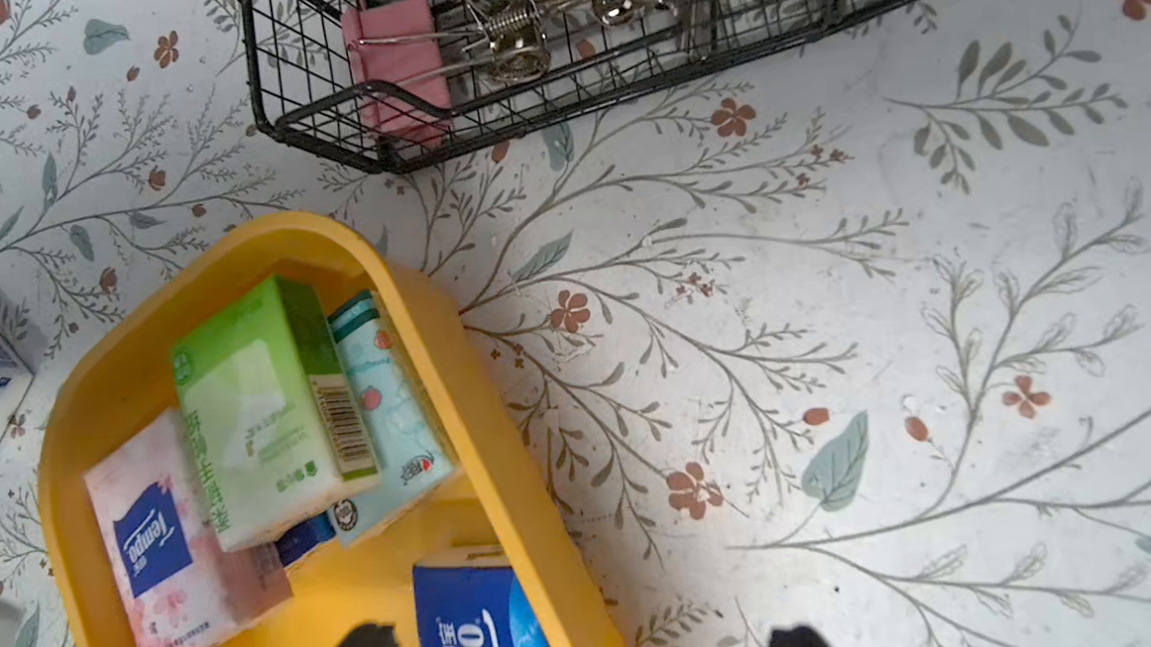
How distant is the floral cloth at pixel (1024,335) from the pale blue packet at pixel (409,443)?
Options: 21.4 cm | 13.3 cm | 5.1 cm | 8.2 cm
21.4 cm
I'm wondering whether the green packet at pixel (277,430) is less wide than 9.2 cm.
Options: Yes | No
Yes
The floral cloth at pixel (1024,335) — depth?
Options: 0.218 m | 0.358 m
0.218 m
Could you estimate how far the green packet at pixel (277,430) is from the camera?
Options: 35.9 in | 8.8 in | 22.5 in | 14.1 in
8.8 in
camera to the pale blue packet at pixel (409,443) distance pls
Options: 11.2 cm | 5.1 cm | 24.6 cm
24.6 cm
